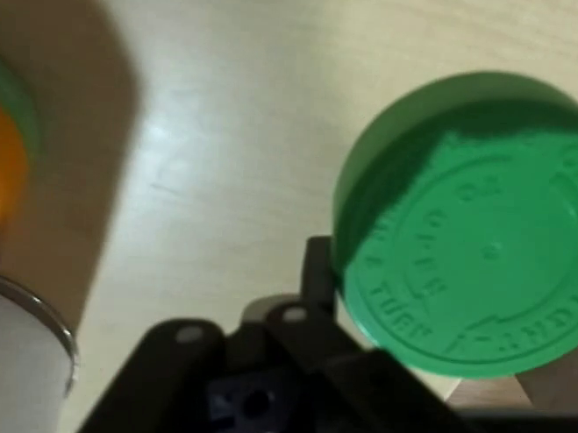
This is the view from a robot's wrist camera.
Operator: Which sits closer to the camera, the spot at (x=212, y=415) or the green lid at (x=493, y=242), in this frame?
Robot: The spot at (x=212, y=415).
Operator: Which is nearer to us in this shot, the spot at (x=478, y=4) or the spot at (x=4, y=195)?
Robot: The spot at (x=4, y=195) is the nearer one.
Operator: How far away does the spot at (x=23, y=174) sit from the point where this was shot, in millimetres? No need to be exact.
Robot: Approximately 261 mm.
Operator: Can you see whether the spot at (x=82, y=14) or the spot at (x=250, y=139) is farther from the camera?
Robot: The spot at (x=250, y=139), by depth.
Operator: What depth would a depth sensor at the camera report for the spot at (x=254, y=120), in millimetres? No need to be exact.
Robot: It's 313 mm away.
